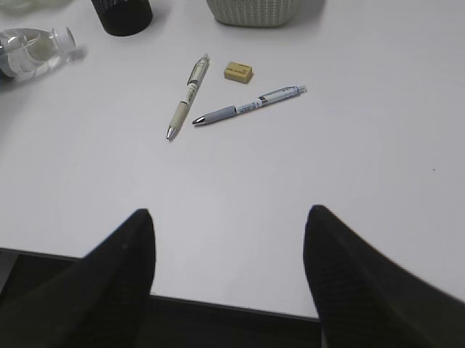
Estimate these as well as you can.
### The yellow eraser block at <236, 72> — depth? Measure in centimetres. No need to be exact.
45 centimeters

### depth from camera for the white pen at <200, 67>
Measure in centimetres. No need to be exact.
47 centimeters

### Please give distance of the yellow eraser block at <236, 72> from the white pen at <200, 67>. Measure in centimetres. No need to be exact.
5 centimeters

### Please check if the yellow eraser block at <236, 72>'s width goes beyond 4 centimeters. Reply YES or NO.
NO

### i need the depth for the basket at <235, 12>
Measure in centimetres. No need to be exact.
49 centimeters

